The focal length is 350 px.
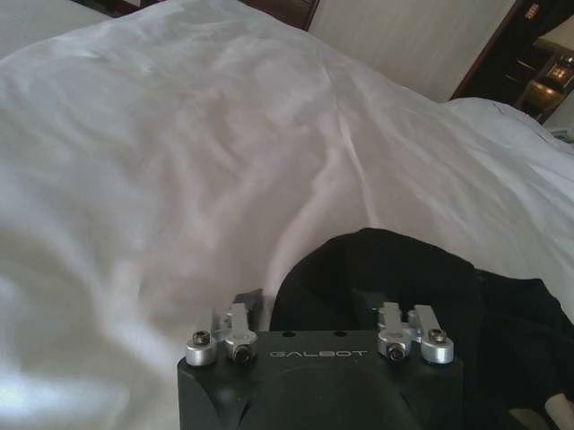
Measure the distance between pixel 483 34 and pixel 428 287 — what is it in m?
3.54

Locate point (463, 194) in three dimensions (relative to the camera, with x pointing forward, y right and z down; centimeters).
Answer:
(52.6, 26.1, -3.7)

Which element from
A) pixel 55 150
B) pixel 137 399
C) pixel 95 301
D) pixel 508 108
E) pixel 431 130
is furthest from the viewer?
pixel 508 108

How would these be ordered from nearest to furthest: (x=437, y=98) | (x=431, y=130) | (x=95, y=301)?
(x=95, y=301)
(x=431, y=130)
(x=437, y=98)

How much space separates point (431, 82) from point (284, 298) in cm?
350.0

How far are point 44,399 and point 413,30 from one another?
11.301 feet

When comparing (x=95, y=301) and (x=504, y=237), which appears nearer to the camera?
(x=95, y=301)

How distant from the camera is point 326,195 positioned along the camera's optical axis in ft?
1.13

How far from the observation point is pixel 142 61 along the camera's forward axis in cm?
44.5

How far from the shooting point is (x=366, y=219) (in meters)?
0.34

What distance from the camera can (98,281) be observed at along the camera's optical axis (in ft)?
0.61

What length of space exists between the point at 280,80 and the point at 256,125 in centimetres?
23.4

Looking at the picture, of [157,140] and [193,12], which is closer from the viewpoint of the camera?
[157,140]

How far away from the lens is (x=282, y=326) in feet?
0.64

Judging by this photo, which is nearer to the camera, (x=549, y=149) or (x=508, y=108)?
(x=549, y=149)

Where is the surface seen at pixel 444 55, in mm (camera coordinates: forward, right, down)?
(3061, 1358, -1429)

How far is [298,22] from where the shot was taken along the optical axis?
2482mm

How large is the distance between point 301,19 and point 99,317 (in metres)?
2.73

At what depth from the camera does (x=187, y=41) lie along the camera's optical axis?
0.61 meters

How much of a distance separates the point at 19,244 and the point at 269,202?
0.17 metres

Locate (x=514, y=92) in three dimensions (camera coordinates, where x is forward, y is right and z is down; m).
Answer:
(3.024, 1.945, -1.097)

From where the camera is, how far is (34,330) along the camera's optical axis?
0.494ft

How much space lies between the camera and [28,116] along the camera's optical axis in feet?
0.84
